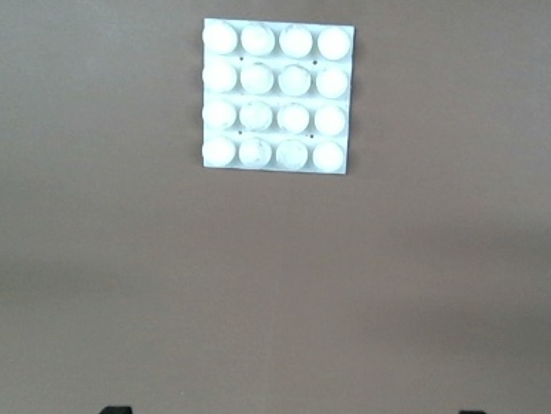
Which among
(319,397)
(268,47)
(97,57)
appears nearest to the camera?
(268,47)

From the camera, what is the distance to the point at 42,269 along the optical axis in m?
0.55

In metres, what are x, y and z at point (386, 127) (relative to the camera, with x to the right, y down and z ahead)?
(0.099, -0.071, 0.485)

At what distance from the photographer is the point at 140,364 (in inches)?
21.82

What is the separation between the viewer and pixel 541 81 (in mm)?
461

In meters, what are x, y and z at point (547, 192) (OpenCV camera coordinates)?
(0.247, -0.013, 0.478)

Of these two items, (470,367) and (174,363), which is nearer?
(470,367)

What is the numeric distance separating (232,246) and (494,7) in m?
0.31

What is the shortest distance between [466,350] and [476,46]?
0.28 m

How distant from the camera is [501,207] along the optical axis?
48.5 cm

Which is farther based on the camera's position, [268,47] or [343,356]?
[343,356]

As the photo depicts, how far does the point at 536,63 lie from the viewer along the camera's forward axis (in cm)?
45.9

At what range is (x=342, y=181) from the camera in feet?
1.64

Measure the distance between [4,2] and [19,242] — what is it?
21.4 cm

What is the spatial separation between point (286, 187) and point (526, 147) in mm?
218

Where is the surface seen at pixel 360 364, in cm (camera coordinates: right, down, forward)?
(8.4, 15.5, 52.9)

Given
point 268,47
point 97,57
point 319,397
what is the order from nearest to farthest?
point 268,47, point 97,57, point 319,397

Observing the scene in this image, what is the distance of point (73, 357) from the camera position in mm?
561

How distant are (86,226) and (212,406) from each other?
21.4 cm

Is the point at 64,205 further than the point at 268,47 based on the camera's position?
Yes

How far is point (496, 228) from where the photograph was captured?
48.9 centimetres

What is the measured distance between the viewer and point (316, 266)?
0.52m

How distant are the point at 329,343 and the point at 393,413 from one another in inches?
3.88
